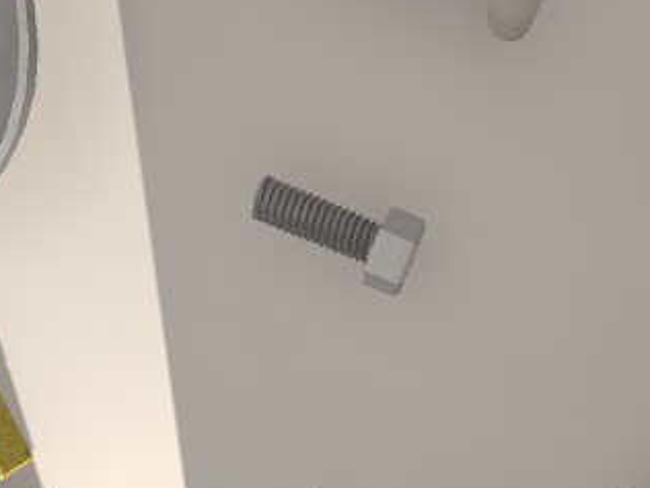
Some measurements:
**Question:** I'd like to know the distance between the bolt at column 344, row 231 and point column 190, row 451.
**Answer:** 14.6 cm

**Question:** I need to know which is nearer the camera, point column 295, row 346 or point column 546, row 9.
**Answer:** point column 546, row 9

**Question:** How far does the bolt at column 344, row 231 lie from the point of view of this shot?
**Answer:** 23.6 cm

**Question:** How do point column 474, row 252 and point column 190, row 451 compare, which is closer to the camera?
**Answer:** point column 474, row 252

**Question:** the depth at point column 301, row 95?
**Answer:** 25.9 cm

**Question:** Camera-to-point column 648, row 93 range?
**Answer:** 22.5 cm

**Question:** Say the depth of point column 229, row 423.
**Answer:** 28.4 cm

